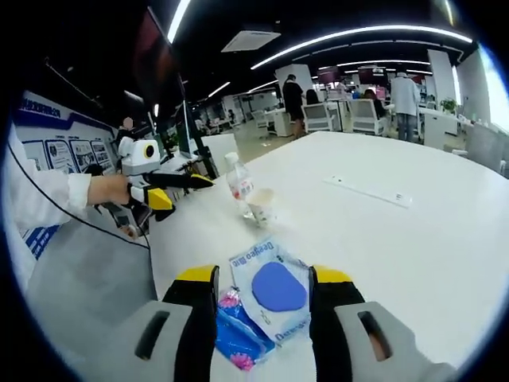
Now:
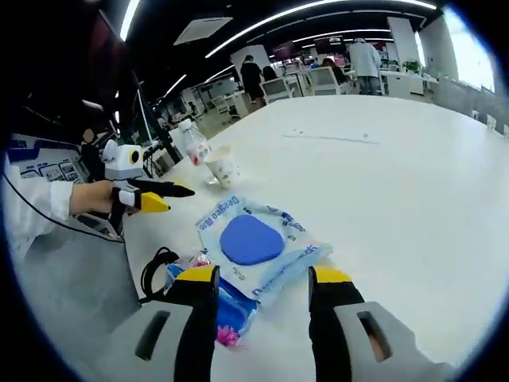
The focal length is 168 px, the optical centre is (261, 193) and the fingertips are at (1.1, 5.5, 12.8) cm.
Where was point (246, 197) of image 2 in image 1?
[280, 245]
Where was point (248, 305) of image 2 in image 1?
[268, 345]
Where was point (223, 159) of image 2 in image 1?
[266, 205]
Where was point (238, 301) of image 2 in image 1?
[262, 340]
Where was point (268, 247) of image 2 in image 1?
[293, 298]
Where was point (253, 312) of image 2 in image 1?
[272, 350]
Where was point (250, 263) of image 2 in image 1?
[276, 309]
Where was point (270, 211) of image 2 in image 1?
[300, 264]
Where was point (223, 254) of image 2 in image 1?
[253, 296]
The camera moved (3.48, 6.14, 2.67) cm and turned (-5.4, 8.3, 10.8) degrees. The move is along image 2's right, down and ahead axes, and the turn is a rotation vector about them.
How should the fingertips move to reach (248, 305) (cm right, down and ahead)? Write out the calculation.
Same point in image 1: (268, 345)
Lens distortion: too large to triangulate
Depth ≈ 14.3 cm
Right of the camera ≈ -1.3 cm
Down from the camera ≈ 11.4 cm
From the fingertips = (right, down, depth) - fingertips = (-1.3, 11.4, 14.3) - (1.1, 5.5, 12.8) = (-2.4, 5.9, 1.5) cm
Is that point where the fingertips would close? no
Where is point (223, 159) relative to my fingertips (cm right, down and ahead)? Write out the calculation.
Same point in image 1: (266, 205)
Lens distortion: small
Corrected for the turn = (266, 205) rotated by (5.4, -8.3, -10.8) degrees = (242, 190)
Parallax in y = 190 - 159 = 31 px
Pixels from centre = 190 - 193 = -3 px
Depth = (focal length × move down - pixels from centre × move ahead) / parallax = (168 × 6.14 - (-3) × 2.67) / 31 = (1031.52 - (-8.01)) / 31 = 1039.53 / 31 = 33.5 cm
Right of the camera ≈ -7.7 cm
Down from the camera ≈ -7.1 cm
From the fingertips = (right, down, depth) - fingertips = (-7.7, -7.1, 33.5) - (1.1, 5.5, 12.8) = (-8.8, -12.6, 20.7) cm
Is that point where the fingertips would close? no
